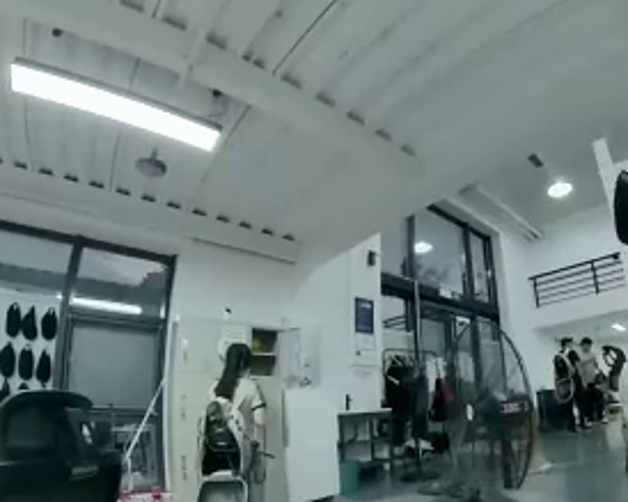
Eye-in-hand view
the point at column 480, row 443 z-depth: 1.11 metres.
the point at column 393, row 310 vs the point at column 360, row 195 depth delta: 1.80 metres.
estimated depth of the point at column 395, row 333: 4.76 metres.
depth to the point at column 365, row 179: 2.91 metres.
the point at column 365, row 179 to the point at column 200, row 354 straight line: 1.90 metres.
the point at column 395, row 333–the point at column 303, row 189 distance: 2.63 metres.
